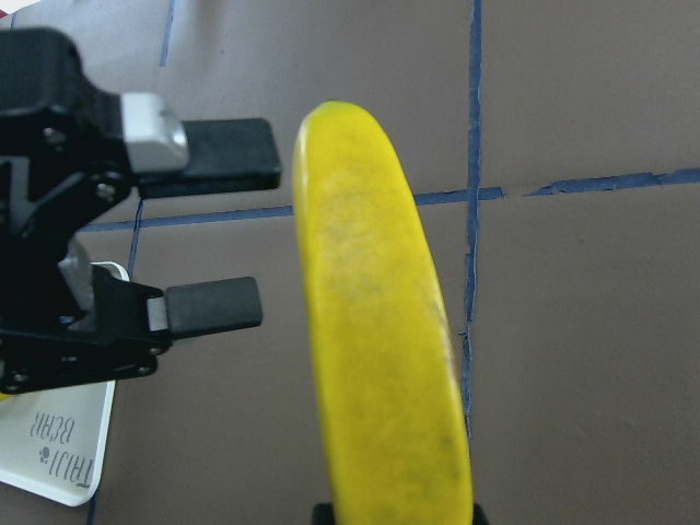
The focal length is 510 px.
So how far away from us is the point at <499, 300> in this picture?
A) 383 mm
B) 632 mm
A) 383 mm

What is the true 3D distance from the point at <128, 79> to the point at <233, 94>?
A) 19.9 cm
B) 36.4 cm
A) 19.9 cm

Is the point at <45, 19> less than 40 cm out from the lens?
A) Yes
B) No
B) No

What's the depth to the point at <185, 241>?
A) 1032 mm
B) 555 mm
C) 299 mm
B) 555 mm

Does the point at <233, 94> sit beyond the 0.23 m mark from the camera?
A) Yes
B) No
A) Yes

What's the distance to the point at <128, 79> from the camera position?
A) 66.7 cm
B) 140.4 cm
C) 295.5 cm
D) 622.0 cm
A) 66.7 cm

